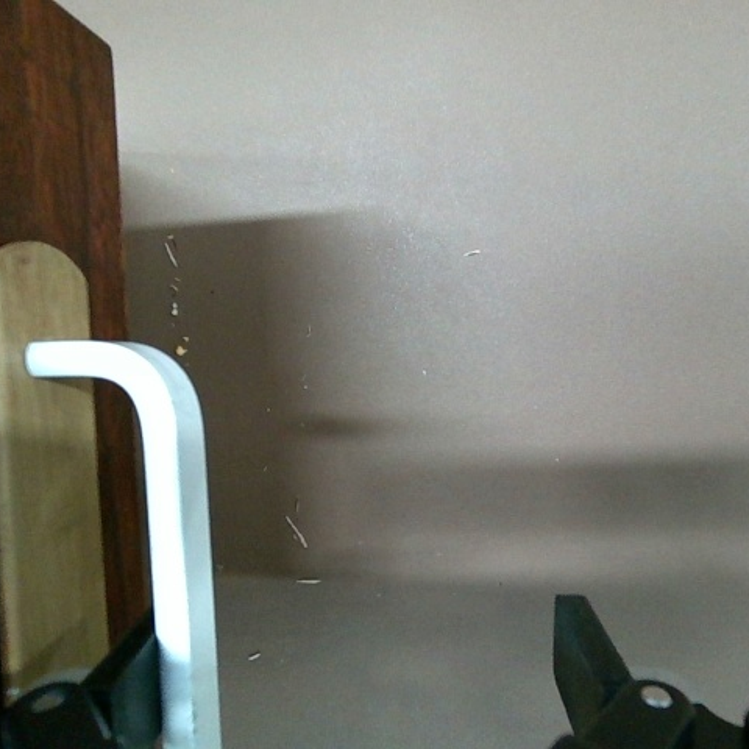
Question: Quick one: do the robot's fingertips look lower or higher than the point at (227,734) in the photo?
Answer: Higher

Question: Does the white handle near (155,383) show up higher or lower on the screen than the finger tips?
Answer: Higher

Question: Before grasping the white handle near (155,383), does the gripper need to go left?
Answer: Yep

